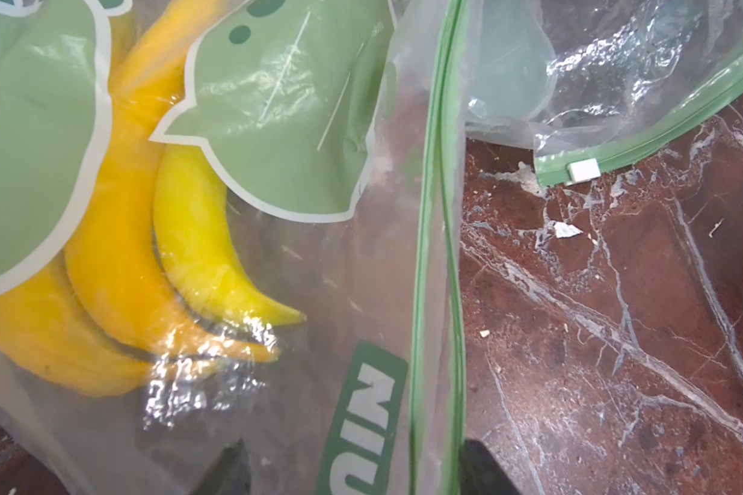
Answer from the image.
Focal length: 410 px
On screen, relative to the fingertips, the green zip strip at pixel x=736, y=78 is higher.
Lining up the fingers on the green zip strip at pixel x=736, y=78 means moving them 0.171 m to the right and 0.064 m up.
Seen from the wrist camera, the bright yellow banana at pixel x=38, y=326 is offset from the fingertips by 0.115 m to the left.
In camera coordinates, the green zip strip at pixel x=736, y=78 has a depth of 0.181 m.
